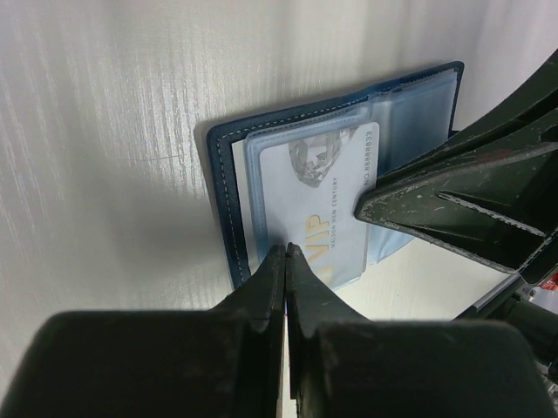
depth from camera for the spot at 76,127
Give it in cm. 9.3 cm
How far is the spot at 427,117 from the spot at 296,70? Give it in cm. 8.4 cm
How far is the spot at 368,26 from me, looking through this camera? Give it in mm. 144 mm
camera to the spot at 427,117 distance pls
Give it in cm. 17.6 cm
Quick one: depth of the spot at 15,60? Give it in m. 0.081 m
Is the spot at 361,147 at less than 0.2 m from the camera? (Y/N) Y
